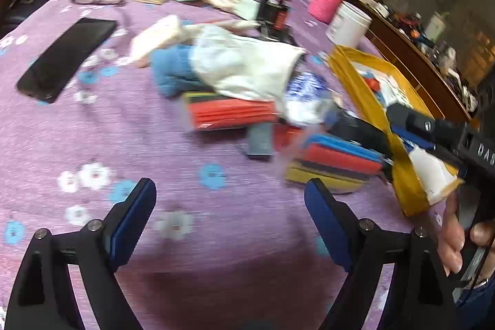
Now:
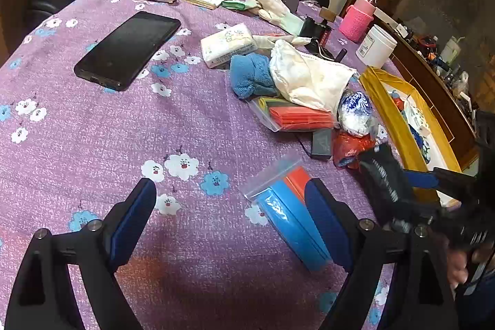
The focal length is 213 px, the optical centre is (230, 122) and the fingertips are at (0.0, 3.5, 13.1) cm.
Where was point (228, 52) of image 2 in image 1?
[156, 47]
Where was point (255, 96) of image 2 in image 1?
[182, 92]
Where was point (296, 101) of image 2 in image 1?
[225, 93]
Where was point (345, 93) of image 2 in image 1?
[293, 77]
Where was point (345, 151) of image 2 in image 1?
[293, 147]
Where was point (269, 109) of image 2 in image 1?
[193, 105]
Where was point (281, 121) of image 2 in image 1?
[198, 119]
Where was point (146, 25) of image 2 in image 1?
[82, 31]
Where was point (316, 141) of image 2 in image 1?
[252, 138]
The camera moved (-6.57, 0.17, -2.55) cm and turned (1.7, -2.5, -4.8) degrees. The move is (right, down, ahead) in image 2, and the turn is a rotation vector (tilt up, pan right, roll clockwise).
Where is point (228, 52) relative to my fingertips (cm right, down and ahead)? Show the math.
In image 1: (156, 47)
Lens distortion: too large to triangulate
Depth by eye ~ 25.2 cm
Right of the camera ~ -0.3 cm
Down from the camera ~ -8.6 cm
From the fingertips = (right, down, depth) - fingertips = (-0.3, -8.6, 25.2) - (0.0, 3.5, 13.1) = (-0.3, -12.1, 12.1) cm
Would the fingertips close on that exact spot? no
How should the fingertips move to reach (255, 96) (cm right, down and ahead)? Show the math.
In image 1: (182, 92)
Lens distortion: small
Corrected for the turn = (182, 92) rotated by (-1.7, 2.5, 4.8) degrees = (194, 95)
Shift in x = 194 - 255 = -61 px
Pixels from centre = 194 - 230 = -36 px
Depth = (focal length * move right - pixels from centre * move ahead) / shift = (213 * (-6.57) - (-36) * (-2.55)) / (-61) = (-1399.41 - 91.8) / (-61) = -1491.21 / (-61) = 24.4 cm
Right of the camera = (x - centre x) * depth / focal length = (255 - 230) * 24.4 / 213 = 2.9 cm
Down from the camera = (y - centre y) * depth / focal length = (96 - 122) * 24.4 / 213 = -3.0 cm
From the fingertips = (right, down, depth) - fingertips = (2.9, -3.0, 24.4) - (0.0, 3.5, 13.1) = (2.9, -6.5, 11.3) cm
Would the fingertips close on that exact spot? no
